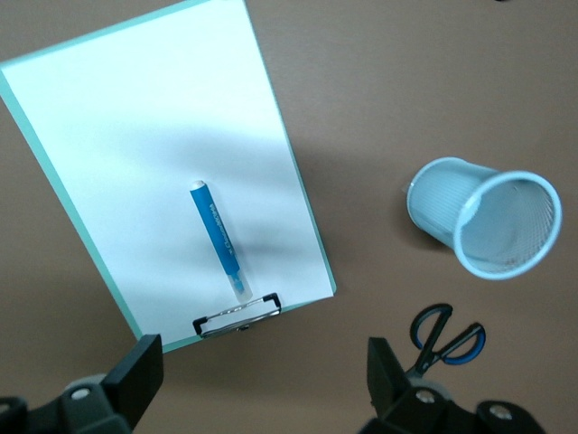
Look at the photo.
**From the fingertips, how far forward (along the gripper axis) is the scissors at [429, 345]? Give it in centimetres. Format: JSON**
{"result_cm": 23.5}

